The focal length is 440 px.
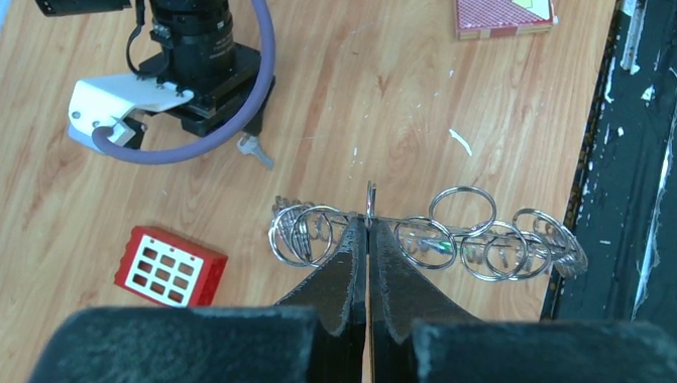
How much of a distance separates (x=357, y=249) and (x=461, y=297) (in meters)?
0.328

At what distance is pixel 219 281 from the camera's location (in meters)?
0.471

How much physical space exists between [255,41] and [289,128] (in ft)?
0.357

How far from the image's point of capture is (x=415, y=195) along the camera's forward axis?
1.411 ft

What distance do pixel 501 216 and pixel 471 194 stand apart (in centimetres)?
3.5

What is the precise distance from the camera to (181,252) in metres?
0.451

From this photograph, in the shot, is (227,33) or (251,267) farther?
(251,267)

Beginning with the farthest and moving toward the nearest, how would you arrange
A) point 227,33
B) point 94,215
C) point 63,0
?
point 94,215 > point 227,33 > point 63,0

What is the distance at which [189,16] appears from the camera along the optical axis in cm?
31.7

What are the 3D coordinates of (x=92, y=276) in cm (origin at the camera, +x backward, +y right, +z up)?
(-51.2, -27.4, -9.5)

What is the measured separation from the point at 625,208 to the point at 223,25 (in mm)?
381

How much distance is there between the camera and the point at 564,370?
1.19 inches

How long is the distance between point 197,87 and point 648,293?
0.424m

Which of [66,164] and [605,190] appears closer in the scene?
[605,190]

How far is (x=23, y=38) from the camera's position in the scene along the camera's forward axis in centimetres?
56.9

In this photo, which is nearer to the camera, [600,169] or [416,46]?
[600,169]

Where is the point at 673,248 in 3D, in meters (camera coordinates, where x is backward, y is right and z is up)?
(-0.364, 0.299, -0.051)

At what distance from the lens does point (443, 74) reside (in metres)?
0.433

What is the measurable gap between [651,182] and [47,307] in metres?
0.648

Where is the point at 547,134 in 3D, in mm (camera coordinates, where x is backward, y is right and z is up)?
(-403, 202, 55)

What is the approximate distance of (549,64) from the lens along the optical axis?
40.8cm

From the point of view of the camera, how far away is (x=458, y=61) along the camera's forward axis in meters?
0.430

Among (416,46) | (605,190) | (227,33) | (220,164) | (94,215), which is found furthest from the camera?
(94,215)
